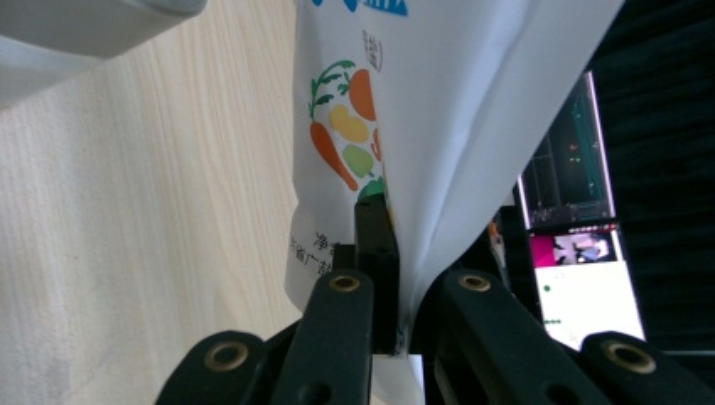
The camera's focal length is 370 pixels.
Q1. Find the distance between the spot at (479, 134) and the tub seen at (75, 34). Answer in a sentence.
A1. The real-world distance between the spot at (479, 134) and the tub seen at (75, 34) is approximately 0.11 metres.

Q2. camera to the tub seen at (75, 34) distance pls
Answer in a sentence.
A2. From where the picture was taken, the tub seen at (75, 34) is about 0.10 metres away.

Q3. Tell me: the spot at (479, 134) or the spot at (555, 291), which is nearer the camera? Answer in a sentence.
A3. For the spot at (479, 134) versus the spot at (555, 291), closer to the camera is the spot at (479, 134).

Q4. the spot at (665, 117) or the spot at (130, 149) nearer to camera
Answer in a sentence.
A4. Looking at the spot at (665, 117) and the spot at (130, 149), what sits nearer the lens is the spot at (130, 149).

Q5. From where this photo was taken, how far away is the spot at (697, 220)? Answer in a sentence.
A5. Seen from the camera, the spot at (697, 220) lies at a depth of 1.44 metres.

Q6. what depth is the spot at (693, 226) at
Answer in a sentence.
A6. The z-distance from the camera to the spot at (693, 226) is 1.44 metres.

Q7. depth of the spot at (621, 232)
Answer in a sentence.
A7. The camera is separated from the spot at (621, 232) by 1.55 metres.

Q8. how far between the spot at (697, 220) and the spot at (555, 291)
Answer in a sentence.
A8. Between the spot at (697, 220) and the spot at (555, 291), the distance is 0.60 metres.

